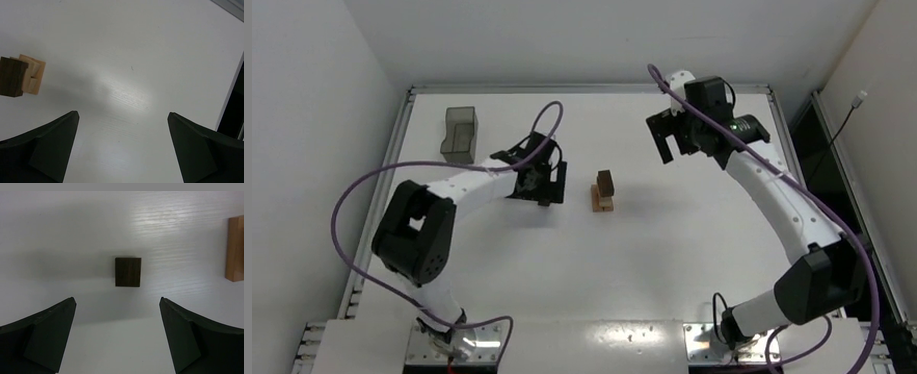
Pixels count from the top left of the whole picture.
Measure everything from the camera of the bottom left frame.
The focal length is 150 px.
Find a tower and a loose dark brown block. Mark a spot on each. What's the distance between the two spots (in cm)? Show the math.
Tower: pixel (236, 248), depth ≈ 16.8 cm
Loose dark brown block: pixel (128, 272), depth ≈ 17.1 cm
Offset across the image ≈ 12.6 cm
Depth offset = 17.1 − 16.8 = 0.3 cm
Distance = √(offset across the image² + depth offset²) = √(12.6² + 0.3²) = 12.6 cm
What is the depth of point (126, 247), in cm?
17.6
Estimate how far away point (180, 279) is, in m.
0.191
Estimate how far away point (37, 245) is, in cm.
17.3
